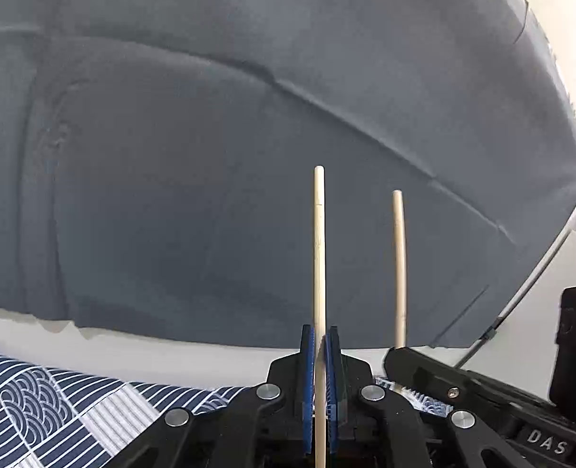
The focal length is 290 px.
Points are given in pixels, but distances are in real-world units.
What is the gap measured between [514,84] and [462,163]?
0.468ft

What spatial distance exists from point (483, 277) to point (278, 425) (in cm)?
56.9

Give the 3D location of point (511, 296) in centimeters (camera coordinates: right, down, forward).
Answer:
(59.4, 15.5, 60.5)

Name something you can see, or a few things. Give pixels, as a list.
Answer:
- pale wooden chopstick (319, 248)
- blue-and-white patterned cloth (33, 429)

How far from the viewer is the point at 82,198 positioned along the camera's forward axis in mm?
209

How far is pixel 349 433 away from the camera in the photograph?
0.204 ft

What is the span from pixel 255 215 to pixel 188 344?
0.658ft

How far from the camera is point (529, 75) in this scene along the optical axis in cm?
25.2

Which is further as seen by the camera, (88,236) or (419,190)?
(419,190)

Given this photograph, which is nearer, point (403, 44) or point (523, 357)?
point (403, 44)

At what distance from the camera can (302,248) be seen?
0.309m

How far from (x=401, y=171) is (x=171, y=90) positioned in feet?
0.762

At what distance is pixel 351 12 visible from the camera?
0.186 meters

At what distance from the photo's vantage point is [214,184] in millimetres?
243

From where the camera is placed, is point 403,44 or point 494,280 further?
point 494,280

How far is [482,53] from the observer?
0.225 meters

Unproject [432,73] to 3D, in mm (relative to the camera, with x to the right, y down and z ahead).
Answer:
(136, -163, 232)

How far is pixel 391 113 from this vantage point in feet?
0.812
